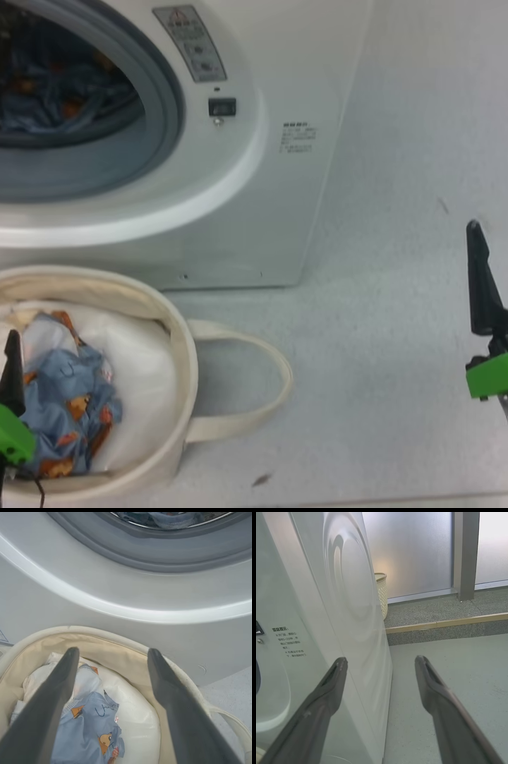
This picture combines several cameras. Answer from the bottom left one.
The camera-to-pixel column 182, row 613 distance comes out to twenty-nine centimetres.
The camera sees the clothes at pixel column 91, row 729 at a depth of twenty-five centimetres.
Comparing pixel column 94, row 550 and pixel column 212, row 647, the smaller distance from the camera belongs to pixel column 94, row 550.
